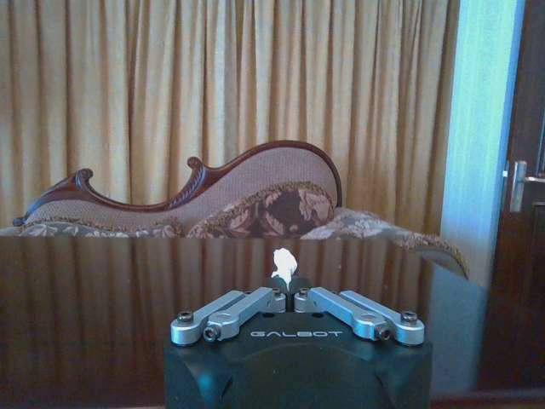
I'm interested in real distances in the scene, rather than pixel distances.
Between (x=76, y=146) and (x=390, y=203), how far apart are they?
2.201 meters

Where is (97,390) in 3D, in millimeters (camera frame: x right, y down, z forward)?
(-114, 122, 219)

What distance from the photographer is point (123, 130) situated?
2171 millimetres

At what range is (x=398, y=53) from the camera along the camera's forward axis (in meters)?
2.334

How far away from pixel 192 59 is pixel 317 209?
137.6cm

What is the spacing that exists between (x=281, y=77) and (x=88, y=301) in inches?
87.30

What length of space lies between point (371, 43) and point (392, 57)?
0.177m

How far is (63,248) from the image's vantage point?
0.533 m

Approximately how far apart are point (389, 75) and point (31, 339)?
2588 millimetres

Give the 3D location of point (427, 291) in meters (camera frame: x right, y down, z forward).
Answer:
(0.194, 0.105, 0.407)

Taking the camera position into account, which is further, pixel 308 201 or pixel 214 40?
pixel 214 40

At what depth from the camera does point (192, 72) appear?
7.244ft

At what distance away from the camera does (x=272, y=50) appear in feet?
7.444

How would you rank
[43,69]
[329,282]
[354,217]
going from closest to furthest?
[329,282] < [354,217] < [43,69]

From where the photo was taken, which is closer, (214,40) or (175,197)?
(175,197)

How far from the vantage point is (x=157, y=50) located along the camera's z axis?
7.161ft

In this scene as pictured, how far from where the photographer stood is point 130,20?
2.122 m

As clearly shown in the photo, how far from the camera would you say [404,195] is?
253.1cm

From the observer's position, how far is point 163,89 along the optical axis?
7.210 feet

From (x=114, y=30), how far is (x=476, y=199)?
2.398m

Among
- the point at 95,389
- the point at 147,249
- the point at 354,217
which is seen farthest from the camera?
the point at 354,217

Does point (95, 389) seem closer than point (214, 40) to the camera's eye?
Yes

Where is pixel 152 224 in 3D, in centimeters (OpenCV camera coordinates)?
(-56.4, 8.8, 161.8)
